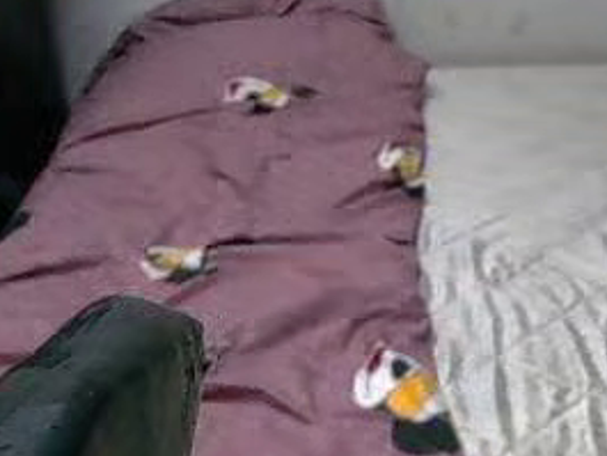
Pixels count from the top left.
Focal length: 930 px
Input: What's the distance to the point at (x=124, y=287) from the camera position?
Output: 89.2 cm
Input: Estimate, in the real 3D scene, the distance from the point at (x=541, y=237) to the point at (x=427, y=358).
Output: 26.8 cm
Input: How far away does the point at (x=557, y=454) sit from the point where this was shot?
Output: 64.5 cm
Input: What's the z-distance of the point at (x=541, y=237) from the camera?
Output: 95.7 cm
